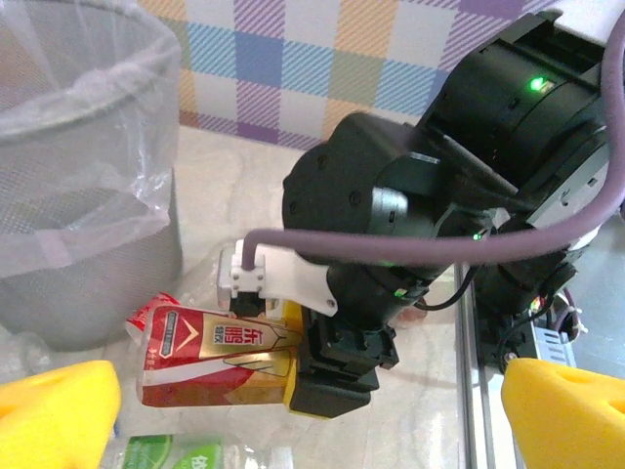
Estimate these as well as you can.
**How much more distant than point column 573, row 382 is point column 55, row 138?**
15.1 centimeters

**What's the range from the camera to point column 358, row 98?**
69.3 centimeters

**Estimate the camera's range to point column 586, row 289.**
54.4 centimeters

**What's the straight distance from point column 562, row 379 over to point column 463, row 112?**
16.0 centimeters

